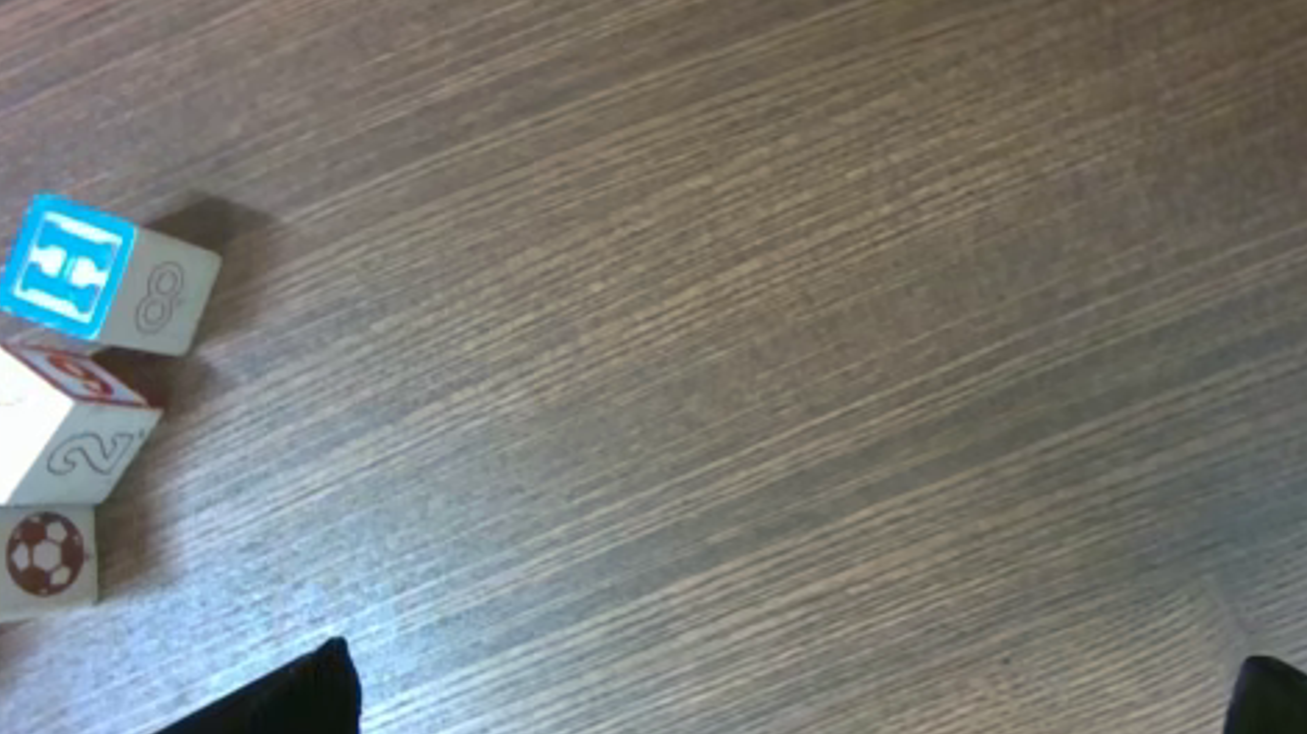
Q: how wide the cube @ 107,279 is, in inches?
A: The span of the cube @ 107,279 from edge to edge is 1.2in.
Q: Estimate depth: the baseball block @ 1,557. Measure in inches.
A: From the viewpoint of this photo, the baseball block @ 1,557 is 8.4in away.
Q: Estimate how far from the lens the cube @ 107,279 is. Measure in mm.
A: The estimated depth of the cube @ 107,279 from the camera is 216mm.
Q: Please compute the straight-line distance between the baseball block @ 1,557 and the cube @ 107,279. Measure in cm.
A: The distance of the baseball block @ 1,557 from the cube @ 107,279 is about 7.0cm.
